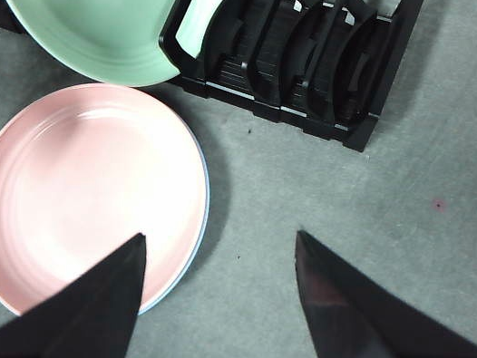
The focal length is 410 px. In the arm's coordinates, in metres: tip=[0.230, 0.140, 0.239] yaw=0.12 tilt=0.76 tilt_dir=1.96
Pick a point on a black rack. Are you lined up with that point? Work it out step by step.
Black rack: pixel (298, 43)
Spot straight below the gripper: (284, 278)
Error right in the picture ≈ 0.024 m
Error up in the picture ≈ 0.192 m
Picture right, in the arm's axes = (cos(yaw), sin(yaw)) = (cos(0.12), sin(0.12)) = (0.993, 0.120)
Picture up, in the arm's axes = (-sin(yaw), cos(yaw)) = (-0.120, 0.993)
Move = error right × picture right + error up × picture up = 0.024 × (0.993, 0.120) + 0.192 × (-0.120, 0.993) = (0.001, 0.194) m
New position = tip + move = (0.230, 0.140) + (0.001, 0.194) = (0.231, 0.334) m
Distance to move = √(0.001² + 0.194²) = 0.194 m
Lined up (within 0.02 m)? 0.194 ≥ 0.02, so no
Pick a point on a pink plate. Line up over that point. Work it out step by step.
Pink plate: pixel (97, 166)
Spot straight below the gripper: (284, 278)
Error right in the picture ≈ -0.161 m
Error up in the picture ≈ 0.096 m
Picture right, in the arm's axes = (cos(yaw), sin(yaw)) = (cos(0.12), sin(0.12)) = (0.993, 0.120)
Picture up, in the arm's axes = (-sin(yaw), cos(yaw)) = (-0.120, 0.993)
Move = error right × picture right + error up × picture up = -0.161 × (0.993, 0.120) + 0.096 × (-0.120, 0.993) = (-0.171, 0.076) m
New position = tip + move = (0.230, 0.140) + (-0.171, 0.076) = (0.059, 0.216) m
Distance to move = √((-0.171)² + 0.076²) = 0.187 m
Lined up to begin with (within 0.02 m)? 0.187 ≥ 0.02, so no
